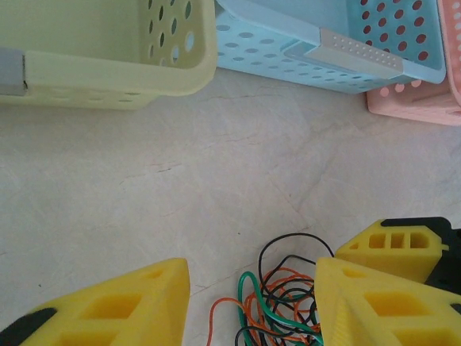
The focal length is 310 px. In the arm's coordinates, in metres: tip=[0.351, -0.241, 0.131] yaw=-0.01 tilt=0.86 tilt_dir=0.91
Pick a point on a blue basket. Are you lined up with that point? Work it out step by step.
Blue basket: pixel (262, 48)
Where the gripper would land, going straight down: (142, 248)
Gap right in the image ≈ 0.048 m
Gap up in the image ≈ 0.117 m
Image right, in the arm's axes = (cos(yaw), sin(yaw)) = (cos(-0.01), sin(-0.01)) = (1.000, -0.010)
Image up, in the arm's axes = (-sin(yaw), cos(yaw)) = (0.010, 1.000)
Move = gap right * image right + gap up * image up = 0.048 * (1.000, -0.010) + 0.117 * (0.010, 1.000) = (0.049, 0.117) m
Target = tip + move = (0.351, -0.241) + (0.049, 0.117) = (0.400, -0.124) m
Length of the move = sqrt(0.049^2 + 0.117^2) = 0.127 m
Lined up (within 0.02 m)? 0.127 >= 0.02, so no
